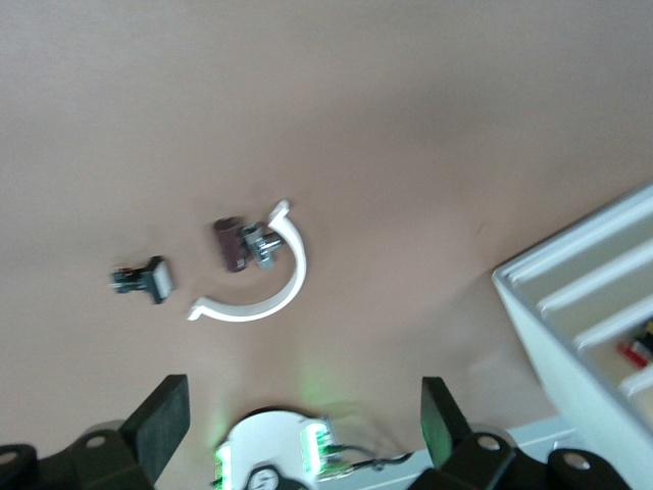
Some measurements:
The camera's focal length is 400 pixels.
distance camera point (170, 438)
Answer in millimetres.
136 millimetres or so.
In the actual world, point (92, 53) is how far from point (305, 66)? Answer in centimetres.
Around 19.7 centimetres, point to point.
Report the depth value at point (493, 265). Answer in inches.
Its depth is about 22.8 inches.
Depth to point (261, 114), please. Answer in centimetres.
That's 41.4 centimetres.
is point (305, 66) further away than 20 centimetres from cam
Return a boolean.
true
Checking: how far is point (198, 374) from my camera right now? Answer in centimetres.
Around 59.2 centimetres.
